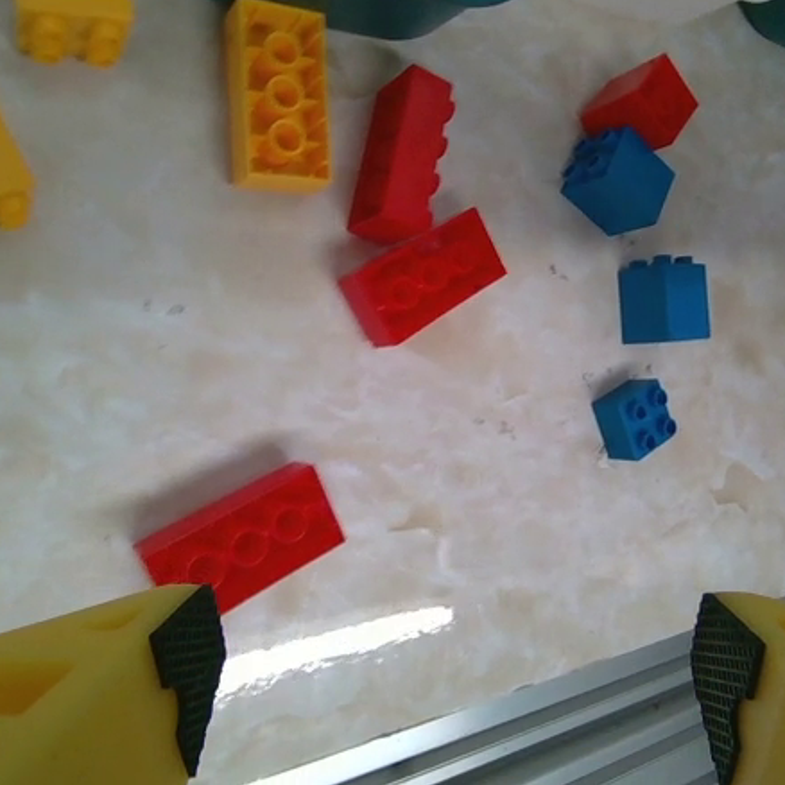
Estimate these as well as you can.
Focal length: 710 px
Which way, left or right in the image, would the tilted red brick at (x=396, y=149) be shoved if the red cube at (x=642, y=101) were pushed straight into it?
Left.

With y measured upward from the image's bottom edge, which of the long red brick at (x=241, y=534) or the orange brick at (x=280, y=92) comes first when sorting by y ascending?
The long red brick.

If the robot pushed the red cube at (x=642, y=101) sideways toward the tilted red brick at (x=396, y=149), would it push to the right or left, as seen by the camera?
Left.

